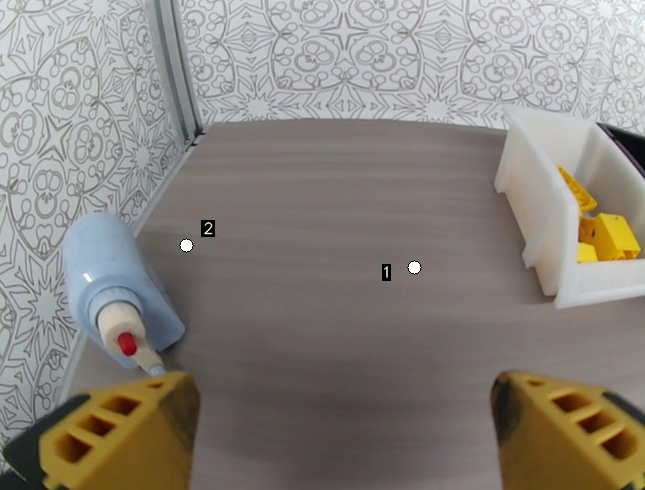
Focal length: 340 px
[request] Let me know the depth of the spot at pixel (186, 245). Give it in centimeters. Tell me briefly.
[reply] The distance between the lens and the spot at pixel (186, 245) is 26.4 cm.
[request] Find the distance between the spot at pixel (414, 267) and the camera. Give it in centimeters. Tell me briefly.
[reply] The spot at pixel (414, 267) lies at roughly 24.1 cm from the camera.
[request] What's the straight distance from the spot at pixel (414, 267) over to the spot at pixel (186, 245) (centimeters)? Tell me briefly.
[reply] The distance from the spot at pixel (414, 267) to the spot at pixel (186, 245) is 18.7 cm.
